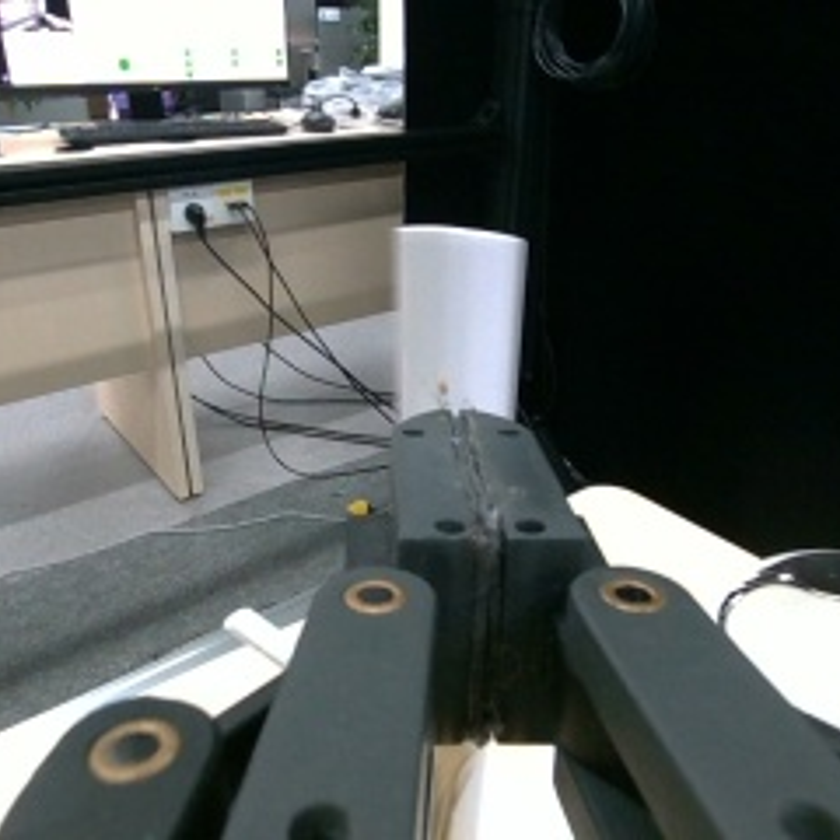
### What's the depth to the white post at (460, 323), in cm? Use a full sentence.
The white post at (460, 323) sits 12.3 centimetres from the camera.

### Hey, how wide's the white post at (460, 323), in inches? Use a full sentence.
The white post at (460, 323) is approximately 0.8 inches in width.

